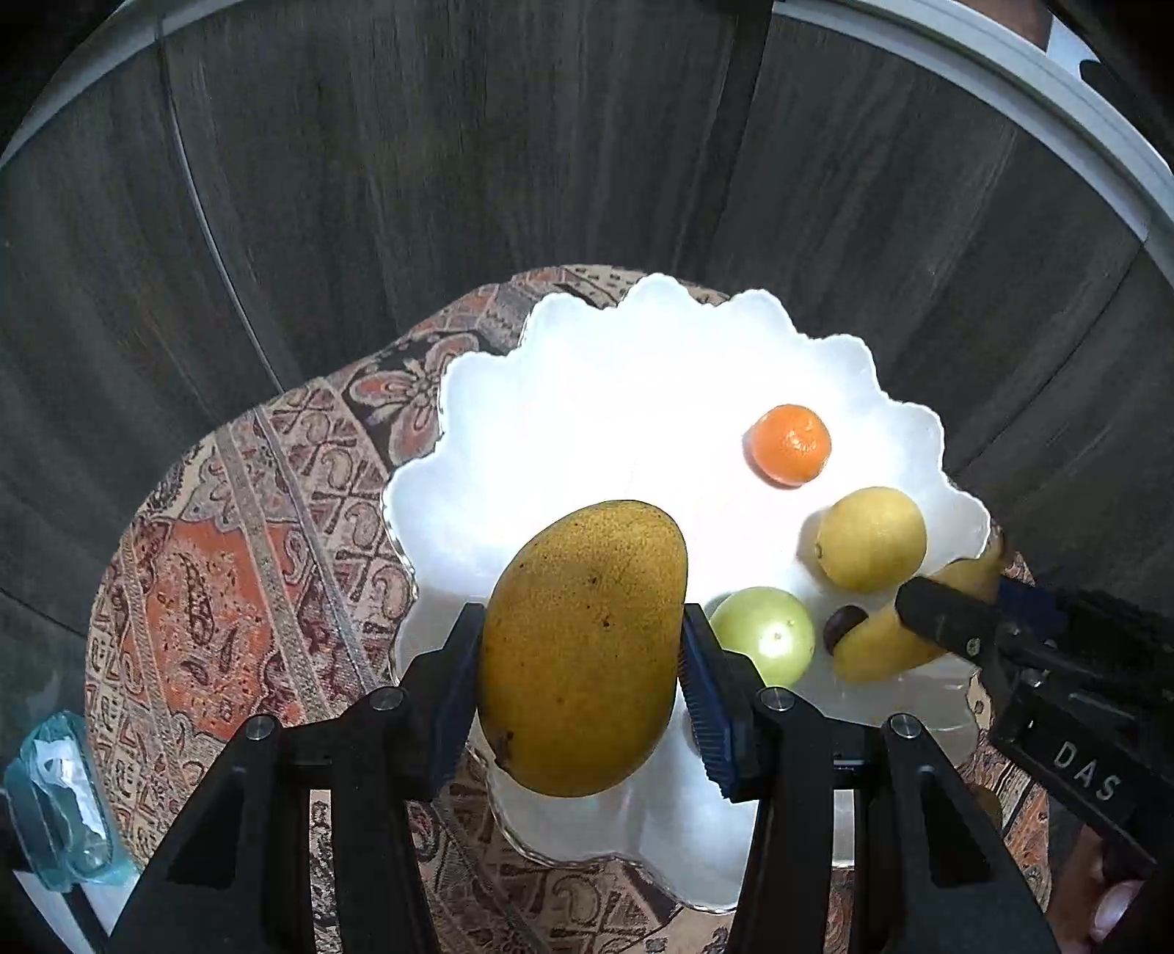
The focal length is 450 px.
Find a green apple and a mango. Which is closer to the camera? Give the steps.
Green apple: pixel (764, 624), depth ≈ 15.5 cm
Mango: pixel (580, 637), depth ≈ 9.1 cm
Comparison: 9.1 < 15.5
Closer to the camera: mango
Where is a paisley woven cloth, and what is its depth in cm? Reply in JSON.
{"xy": [254, 584], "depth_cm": 18.7}
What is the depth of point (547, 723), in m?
0.08
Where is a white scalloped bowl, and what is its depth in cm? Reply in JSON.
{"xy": [637, 398], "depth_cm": 23.9}
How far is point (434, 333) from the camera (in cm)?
28.2
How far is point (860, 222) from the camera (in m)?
0.27
